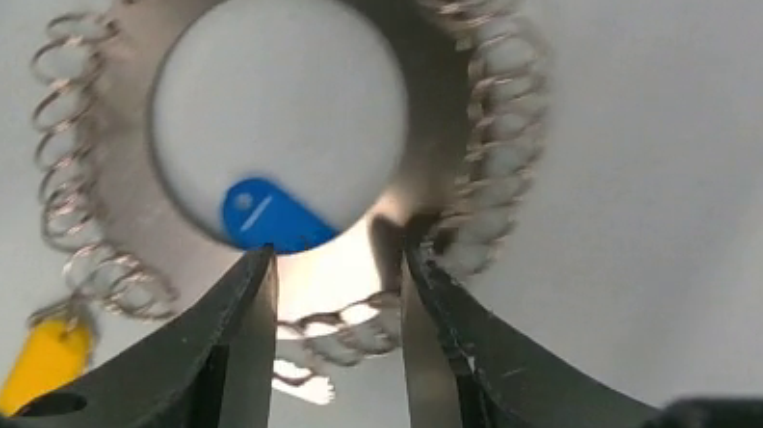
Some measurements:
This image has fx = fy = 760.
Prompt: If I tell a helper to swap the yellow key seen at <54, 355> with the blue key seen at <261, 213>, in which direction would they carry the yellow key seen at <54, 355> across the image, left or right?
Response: right

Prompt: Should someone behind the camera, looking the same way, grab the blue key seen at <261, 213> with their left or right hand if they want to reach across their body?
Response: right

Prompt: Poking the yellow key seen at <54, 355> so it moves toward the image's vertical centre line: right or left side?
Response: left

